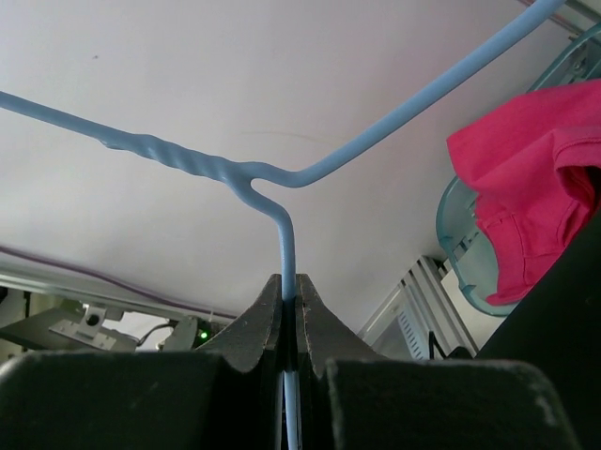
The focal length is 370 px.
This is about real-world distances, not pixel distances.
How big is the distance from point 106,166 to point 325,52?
375 millimetres

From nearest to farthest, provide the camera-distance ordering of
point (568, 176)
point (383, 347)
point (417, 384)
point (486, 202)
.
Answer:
point (417, 384), point (568, 176), point (486, 202), point (383, 347)

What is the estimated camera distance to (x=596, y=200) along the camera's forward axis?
0.396 m

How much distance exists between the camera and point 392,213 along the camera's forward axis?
0.679 meters

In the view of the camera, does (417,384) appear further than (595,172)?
No

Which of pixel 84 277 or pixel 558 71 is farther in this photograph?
pixel 84 277

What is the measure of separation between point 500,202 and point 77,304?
0.802 m

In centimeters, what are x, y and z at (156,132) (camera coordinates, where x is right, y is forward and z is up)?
(-21.6, 54.9, 14.3)

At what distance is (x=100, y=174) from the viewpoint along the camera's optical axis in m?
0.582

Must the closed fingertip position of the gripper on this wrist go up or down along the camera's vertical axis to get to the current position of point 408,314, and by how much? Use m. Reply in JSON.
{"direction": "down", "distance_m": 0.155}

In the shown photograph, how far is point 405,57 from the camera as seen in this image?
0.506 meters

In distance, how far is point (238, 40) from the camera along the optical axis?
478 millimetres

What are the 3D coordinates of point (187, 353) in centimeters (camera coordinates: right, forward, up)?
(-1.0, 3.3, -1.1)

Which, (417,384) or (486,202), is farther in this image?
(486,202)

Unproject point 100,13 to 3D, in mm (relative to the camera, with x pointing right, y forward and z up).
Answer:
(-246, 447, 264)

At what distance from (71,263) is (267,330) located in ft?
2.427

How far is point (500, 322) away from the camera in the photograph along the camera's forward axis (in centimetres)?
54.4

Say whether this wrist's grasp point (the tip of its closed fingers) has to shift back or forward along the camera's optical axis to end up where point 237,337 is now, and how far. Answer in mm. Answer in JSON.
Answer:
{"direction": "back", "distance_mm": 68}

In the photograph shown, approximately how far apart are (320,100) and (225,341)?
0.506 meters

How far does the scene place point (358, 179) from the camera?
0.627 m

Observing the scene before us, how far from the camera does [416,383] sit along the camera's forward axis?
0.104 feet

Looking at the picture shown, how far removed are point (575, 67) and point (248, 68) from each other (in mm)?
448

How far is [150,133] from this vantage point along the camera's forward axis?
549 millimetres

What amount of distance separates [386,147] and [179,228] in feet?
1.260

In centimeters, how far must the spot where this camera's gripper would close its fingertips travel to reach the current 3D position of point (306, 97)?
43.6

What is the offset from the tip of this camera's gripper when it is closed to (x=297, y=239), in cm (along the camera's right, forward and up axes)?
(-0.2, 54.8, -0.1)

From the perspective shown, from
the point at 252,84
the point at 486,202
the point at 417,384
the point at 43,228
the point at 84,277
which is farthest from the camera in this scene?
the point at 84,277
